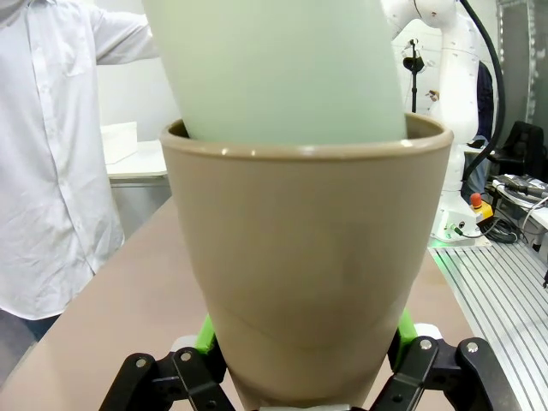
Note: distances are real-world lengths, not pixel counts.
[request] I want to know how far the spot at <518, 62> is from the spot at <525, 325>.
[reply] roughly 390.7 cm
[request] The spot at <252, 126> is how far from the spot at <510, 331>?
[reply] roughly 68.6 cm
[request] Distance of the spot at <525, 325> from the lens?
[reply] roughly 46.9 cm
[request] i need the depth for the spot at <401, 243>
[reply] roughly 6.5 cm
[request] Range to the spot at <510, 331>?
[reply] roughly 46.7 cm
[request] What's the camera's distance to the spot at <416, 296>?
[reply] roughly 41.9 cm
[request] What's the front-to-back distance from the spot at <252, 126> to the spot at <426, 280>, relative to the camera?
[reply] roughly 38.9 cm
